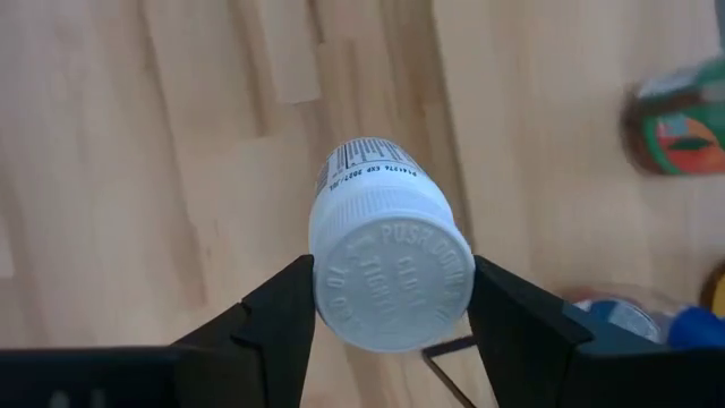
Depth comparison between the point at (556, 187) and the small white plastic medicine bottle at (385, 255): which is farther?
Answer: the point at (556, 187)
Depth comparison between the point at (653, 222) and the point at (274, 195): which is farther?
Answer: the point at (274, 195)
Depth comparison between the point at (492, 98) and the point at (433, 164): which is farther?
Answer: the point at (433, 164)
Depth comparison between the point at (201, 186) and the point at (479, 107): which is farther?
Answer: the point at (201, 186)
